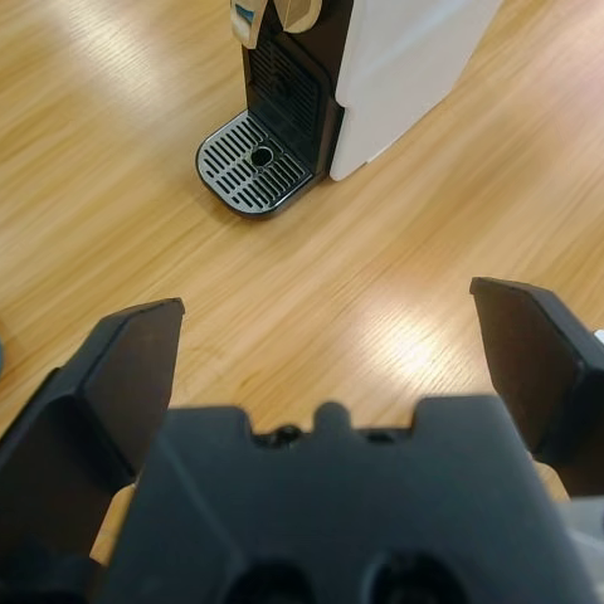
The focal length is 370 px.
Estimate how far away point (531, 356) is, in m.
0.09
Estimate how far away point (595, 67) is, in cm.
42.9
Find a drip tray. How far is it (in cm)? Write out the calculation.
Pixel: (244, 164)
Opposite edges: (215, 134), (283, 202)
Size in the image = sqrt((283 - 215)^2 + (202 - 134)^2) = 96 px
Real size: about 8.3 cm
Distance = focal length * real size / size in the image = 370 * 8.3 / 96 = 32.0 cm
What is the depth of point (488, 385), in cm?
33.2
